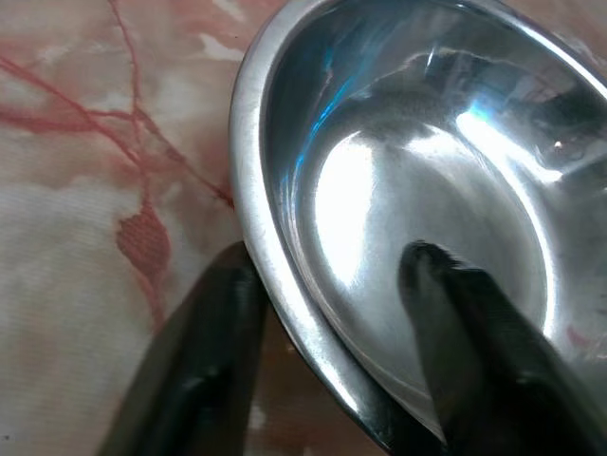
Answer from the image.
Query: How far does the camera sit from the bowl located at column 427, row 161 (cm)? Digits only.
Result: 16.4
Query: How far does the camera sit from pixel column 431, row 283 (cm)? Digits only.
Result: 8.0
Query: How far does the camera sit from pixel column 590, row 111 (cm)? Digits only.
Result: 15.9
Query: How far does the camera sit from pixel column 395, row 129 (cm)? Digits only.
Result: 16.2
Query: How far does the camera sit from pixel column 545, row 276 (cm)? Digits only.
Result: 16.3
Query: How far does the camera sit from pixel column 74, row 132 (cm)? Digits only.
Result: 12.5
